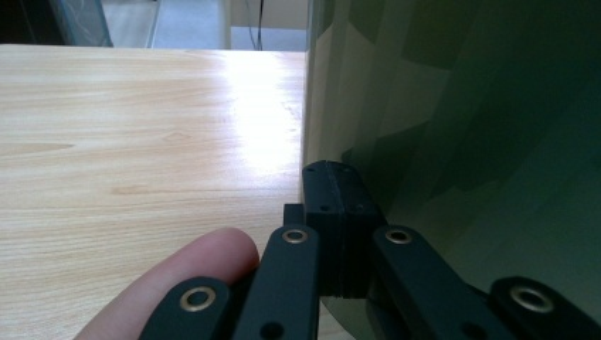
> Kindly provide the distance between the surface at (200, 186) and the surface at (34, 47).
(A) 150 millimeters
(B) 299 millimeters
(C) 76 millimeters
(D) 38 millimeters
(B)
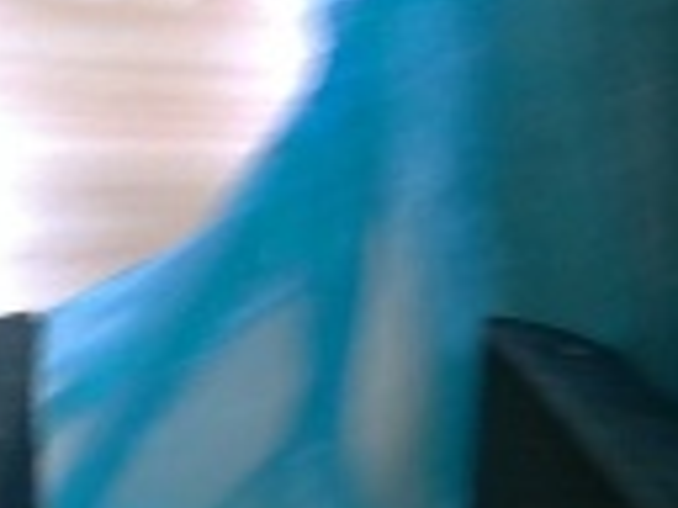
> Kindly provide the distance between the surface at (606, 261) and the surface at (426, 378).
22 millimeters
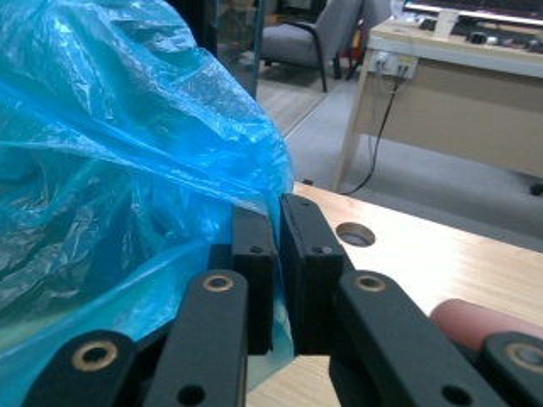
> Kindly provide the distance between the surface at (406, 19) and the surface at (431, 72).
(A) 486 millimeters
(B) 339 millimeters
(A)
